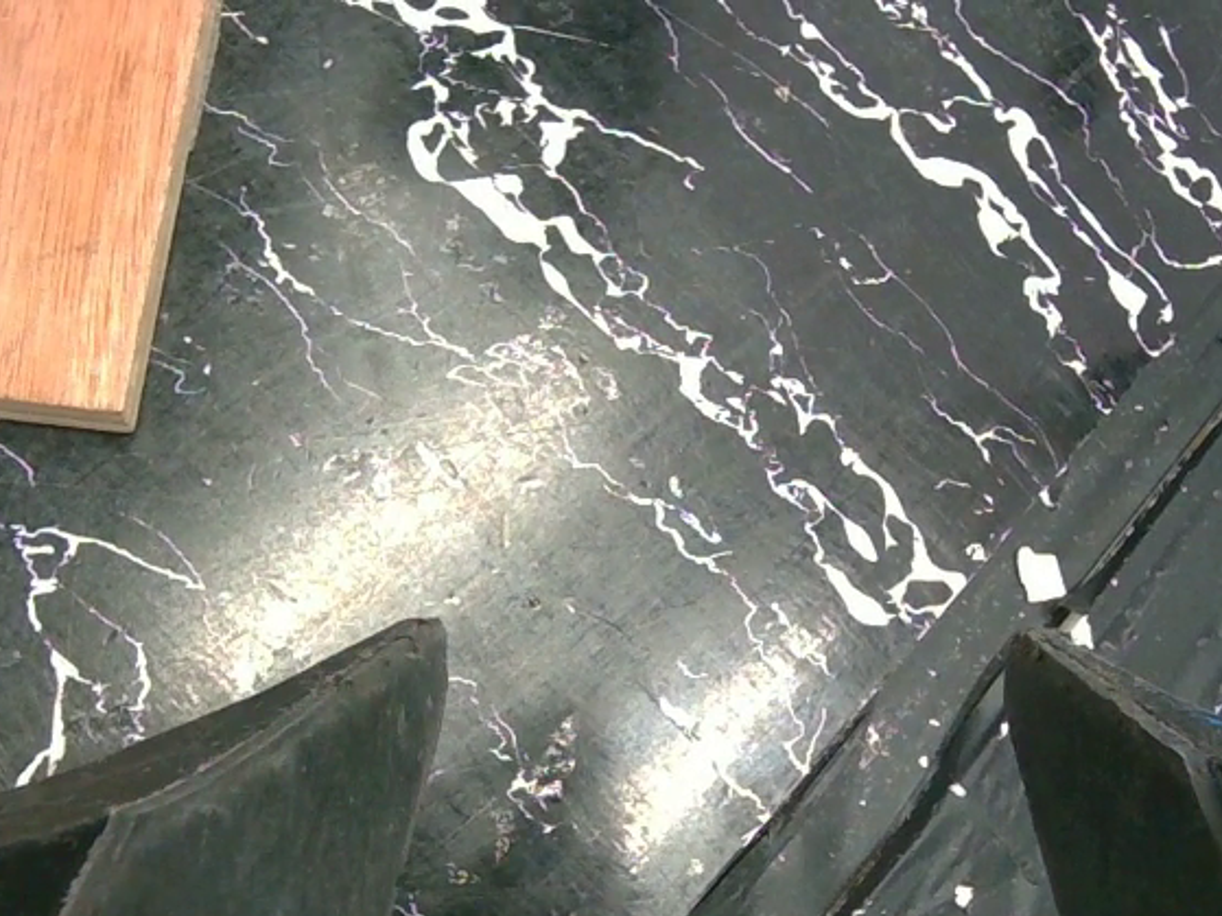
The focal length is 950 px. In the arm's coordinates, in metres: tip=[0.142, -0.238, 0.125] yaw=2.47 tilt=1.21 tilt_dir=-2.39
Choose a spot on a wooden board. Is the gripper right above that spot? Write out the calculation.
Wooden board: pixel (9, 108)
Where the gripper would land: (571, 718)
Offset right in the picture ≈ -0.149 m
Offset up in the picture ≈ 0.136 m
Picture right, in the arm's axes = (cos(yaw), sin(yaw)) = (cos(2.47), sin(2.47)) = (-0.783, 0.622)
Picture up, in the arm's axes = (-sin(yaw), cos(yaw)) = (-0.622, -0.783)
Move = offset right × picture right + offset up × picture up = -0.149 × (-0.783, 0.622) + 0.136 × (-0.622, -0.783) = (0.032, -0.199) m
Goal = tip + move = (0.142, -0.238) + (0.032, -0.199) = (0.174, -0.437) m
Distance to move = √(0.032² + (-0.199)²) = 0.202 m
Lined up (within 0.02 m)? 0.202 ≥ 0.02, so no
